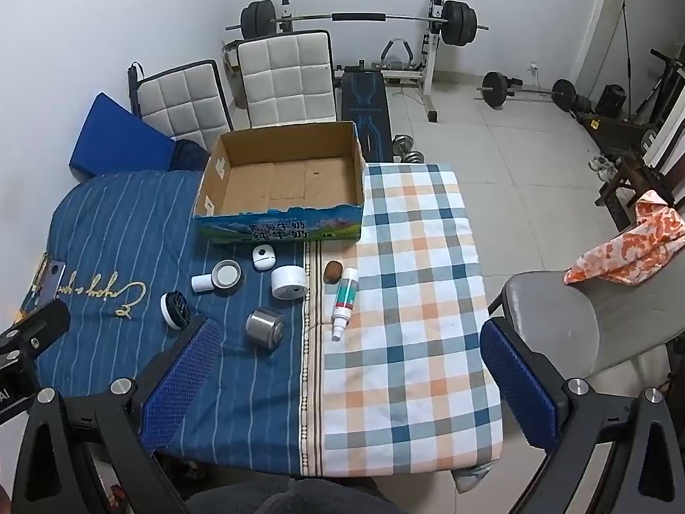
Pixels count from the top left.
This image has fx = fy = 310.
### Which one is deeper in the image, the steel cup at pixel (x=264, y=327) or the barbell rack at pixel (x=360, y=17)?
the barbell rack

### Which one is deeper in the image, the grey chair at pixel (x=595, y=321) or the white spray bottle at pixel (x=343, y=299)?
the grey chair

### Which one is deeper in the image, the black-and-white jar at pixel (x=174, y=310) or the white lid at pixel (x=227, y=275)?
the white lid

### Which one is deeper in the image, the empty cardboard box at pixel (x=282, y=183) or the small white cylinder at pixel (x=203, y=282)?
the empty cardboard box

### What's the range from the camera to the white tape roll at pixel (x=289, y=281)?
55.0 centimetres

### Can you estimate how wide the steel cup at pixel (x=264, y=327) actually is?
7.0 centimetres

